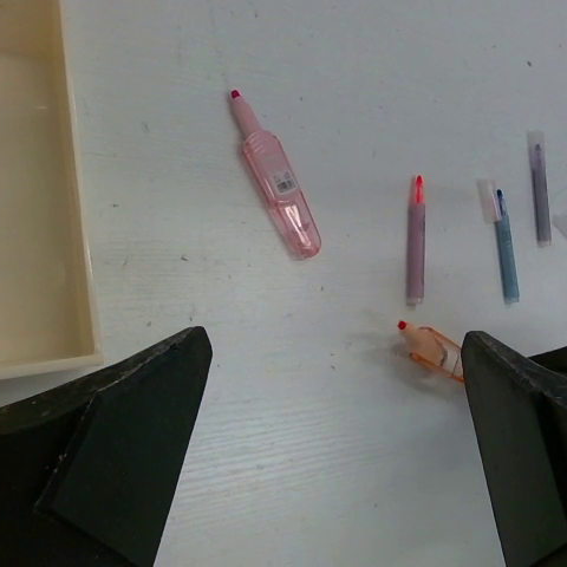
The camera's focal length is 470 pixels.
Work out how long the pink marker at 262,150 is. Report lengths in cm. Answer in JSON. Answer: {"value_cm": 12}
How far do you reckon the grey-purple pen at 415,229 is from the blue pen at 507,262 (cm)? Answer in JSON. Answer: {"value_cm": 11}
I'm trying to figure out if the grey-purple pen at 415,229 or the pink marker at 262,150 is closer to the camera. Which? Answer in JSON. Answer: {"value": "pink marker"}
